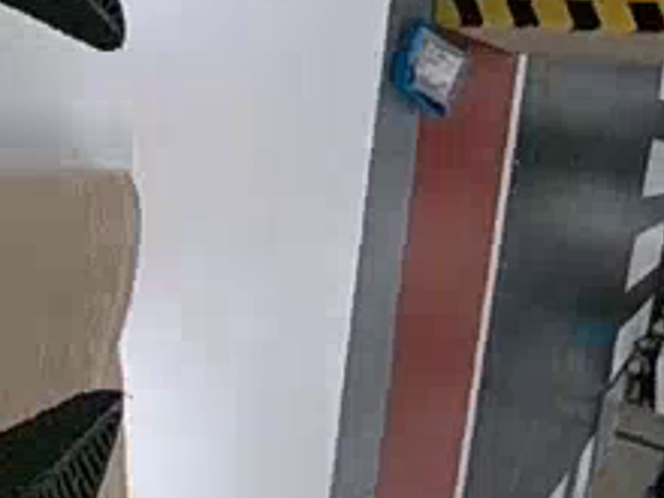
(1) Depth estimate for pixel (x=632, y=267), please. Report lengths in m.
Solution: 6.07 m.
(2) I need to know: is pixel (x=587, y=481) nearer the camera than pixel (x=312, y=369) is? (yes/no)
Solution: No.
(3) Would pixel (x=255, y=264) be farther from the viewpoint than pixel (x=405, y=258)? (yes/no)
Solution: No.
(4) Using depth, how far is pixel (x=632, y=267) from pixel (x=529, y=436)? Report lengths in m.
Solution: 2.68 m.
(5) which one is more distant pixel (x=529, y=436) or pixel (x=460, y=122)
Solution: Pixel (x=529, y=436).
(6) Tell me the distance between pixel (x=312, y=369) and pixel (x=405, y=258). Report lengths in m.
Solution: 2.01 m.
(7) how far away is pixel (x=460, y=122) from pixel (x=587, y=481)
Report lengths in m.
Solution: 4.75 m.
